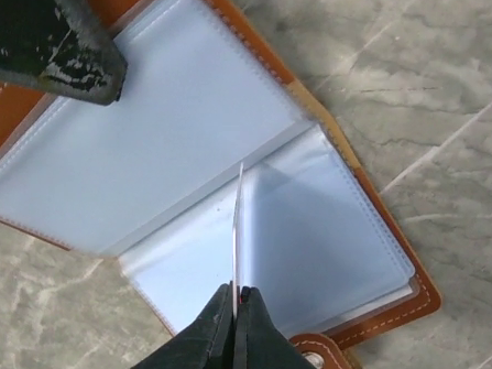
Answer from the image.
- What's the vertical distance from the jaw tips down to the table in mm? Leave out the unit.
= 39
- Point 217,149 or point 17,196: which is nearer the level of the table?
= point 217,149
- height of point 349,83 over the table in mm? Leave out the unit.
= 0
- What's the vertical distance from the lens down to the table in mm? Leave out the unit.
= 165
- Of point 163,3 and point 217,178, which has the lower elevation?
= point 217,178
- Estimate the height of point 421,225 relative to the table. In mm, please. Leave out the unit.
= 0
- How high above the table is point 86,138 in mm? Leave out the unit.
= 43
